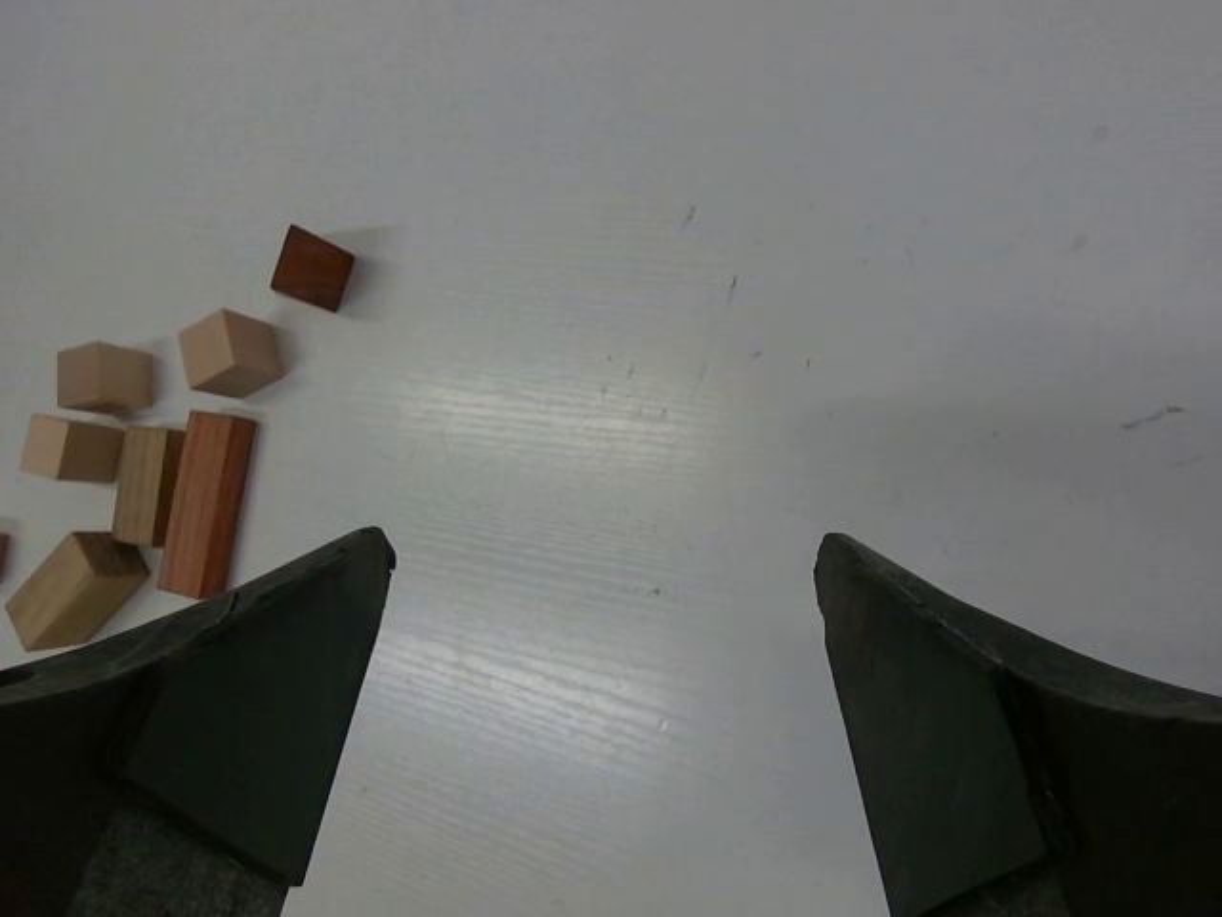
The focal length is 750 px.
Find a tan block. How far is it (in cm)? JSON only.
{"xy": [90, 574], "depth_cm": 35.9}
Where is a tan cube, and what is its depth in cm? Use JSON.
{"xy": [231, 354], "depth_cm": 34.2}
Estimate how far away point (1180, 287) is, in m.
0.24
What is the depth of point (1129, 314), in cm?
24.9
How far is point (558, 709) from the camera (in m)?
0.30
